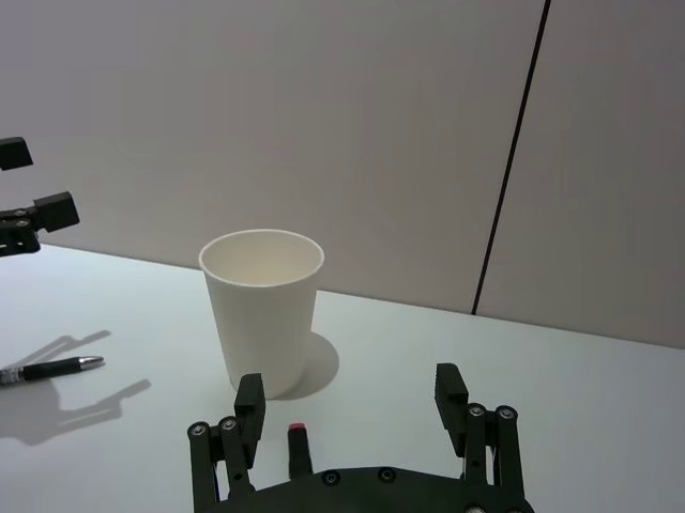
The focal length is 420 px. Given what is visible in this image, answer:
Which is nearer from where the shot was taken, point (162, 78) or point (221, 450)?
point (221, 450)

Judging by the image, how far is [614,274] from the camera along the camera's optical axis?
1.292 feet

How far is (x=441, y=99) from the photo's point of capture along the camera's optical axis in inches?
14.23

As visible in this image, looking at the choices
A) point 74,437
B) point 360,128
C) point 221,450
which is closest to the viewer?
point 221,450

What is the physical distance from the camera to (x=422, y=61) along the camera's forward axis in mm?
351

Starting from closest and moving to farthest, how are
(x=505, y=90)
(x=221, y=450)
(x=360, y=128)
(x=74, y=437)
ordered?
(x=221, y=450), (x=74, y=437), (x=505, y=90), (x=360, y=128)

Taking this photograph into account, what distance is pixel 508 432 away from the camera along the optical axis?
0.141 m

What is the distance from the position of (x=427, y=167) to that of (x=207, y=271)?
8.78 inches

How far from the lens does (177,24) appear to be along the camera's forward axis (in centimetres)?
38.1

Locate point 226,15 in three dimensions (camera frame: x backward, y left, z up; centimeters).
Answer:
(-36.9, 10.1, 21.3)

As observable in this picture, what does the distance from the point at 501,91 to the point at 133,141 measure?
1.208 ft

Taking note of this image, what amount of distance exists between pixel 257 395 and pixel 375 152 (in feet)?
0.944

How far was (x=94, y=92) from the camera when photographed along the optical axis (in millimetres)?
429

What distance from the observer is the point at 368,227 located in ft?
1.417

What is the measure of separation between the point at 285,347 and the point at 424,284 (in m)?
0.192

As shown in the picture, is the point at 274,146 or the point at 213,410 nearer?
the point at 213,410

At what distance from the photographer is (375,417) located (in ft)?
1.088

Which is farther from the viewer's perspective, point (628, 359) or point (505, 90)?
point (628, 359)

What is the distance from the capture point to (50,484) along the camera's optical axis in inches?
10.88

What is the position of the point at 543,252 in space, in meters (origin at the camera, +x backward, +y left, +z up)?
(-0.401, -0.194, 0.004)

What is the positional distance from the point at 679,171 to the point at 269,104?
1.172 ft

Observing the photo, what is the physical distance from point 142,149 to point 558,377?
1.538 feet

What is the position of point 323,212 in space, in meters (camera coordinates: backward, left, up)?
(-0.435, 0.017, 0.046)
